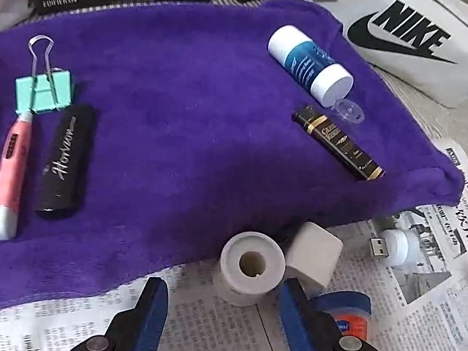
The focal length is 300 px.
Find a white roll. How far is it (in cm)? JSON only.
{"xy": [251, 267], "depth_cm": 13.8}
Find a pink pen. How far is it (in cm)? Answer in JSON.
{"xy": [4, 214], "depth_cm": 12.7}
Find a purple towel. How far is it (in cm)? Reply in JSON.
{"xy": [202, 156], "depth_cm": 18.4}
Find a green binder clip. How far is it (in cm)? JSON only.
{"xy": [39, 93], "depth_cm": 17.2}
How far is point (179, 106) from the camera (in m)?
0.201
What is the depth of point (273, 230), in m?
0.146
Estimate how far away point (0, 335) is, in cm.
11.5
